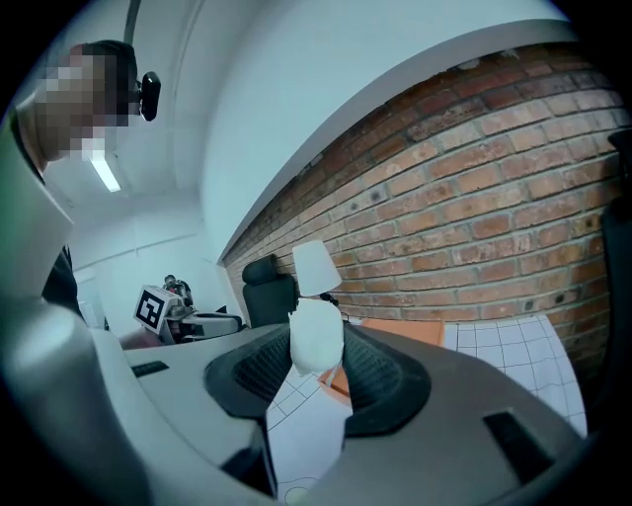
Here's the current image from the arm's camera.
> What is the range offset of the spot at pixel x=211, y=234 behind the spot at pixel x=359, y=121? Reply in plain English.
1.75 metres, approximately.
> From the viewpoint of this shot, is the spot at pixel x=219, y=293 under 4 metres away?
Yes
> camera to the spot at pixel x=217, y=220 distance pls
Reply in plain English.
It's roughly 1.55 metres from the lens.
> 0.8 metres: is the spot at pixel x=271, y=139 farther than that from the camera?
No
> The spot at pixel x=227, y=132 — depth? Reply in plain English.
Maybe 0.85 metres.
